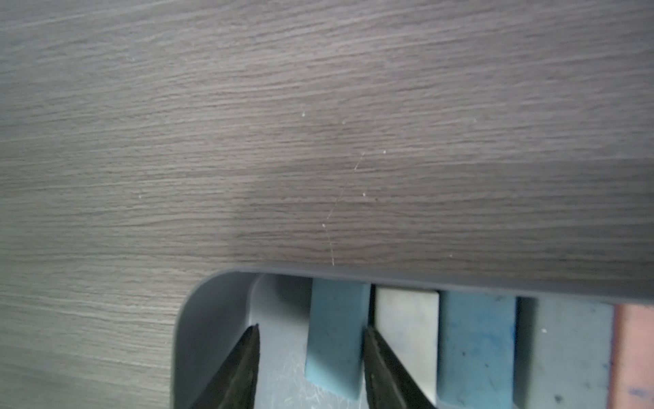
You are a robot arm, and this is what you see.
[request] How far are the fingers' ends from the blue eraser near column 334, row 336 (centimetres)?
[reply] 0.7 centimetres
